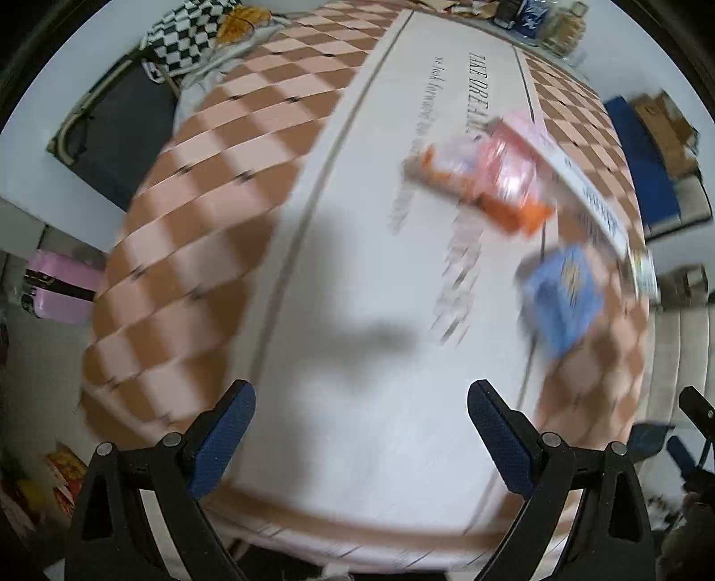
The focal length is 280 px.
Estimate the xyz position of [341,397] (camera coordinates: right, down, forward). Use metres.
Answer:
(-0.011, 0.068, 0.192)

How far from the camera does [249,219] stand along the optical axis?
8.43 inches

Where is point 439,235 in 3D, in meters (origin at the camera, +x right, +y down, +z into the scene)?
(0.069, -0.058, 0.218)

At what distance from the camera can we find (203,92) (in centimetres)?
54.1

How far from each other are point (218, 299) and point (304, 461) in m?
0.144

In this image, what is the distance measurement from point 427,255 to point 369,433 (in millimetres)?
145

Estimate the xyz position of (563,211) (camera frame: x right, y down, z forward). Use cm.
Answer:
(23.4, -10.6, 23.4)

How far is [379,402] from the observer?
0.633 feet

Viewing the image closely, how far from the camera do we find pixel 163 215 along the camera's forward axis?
0.699 feet

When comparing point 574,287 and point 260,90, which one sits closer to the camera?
point 574,287

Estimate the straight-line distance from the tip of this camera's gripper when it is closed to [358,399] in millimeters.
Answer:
71

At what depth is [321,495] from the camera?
178 mm

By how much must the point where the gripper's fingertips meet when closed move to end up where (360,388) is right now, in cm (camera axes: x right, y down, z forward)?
(0.3, 2.6, 6.4)

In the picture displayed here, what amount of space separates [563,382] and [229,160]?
392mm

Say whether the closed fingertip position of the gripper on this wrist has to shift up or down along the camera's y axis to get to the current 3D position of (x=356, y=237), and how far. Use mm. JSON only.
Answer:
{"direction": "up", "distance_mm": 88}

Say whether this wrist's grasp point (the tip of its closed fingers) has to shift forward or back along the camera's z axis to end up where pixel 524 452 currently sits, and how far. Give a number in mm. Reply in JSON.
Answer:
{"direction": "back", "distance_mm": 70}

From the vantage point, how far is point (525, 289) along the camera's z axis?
21.1 cm

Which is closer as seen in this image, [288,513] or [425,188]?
[288,513]

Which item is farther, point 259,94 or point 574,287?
point 259,94

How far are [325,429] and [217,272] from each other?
15.1 centimetres

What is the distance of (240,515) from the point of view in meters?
0.168

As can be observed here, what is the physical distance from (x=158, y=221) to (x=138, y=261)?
45mm

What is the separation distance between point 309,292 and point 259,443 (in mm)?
124

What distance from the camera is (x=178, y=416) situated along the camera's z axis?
18.2 centimetres

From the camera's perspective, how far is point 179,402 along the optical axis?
184mm
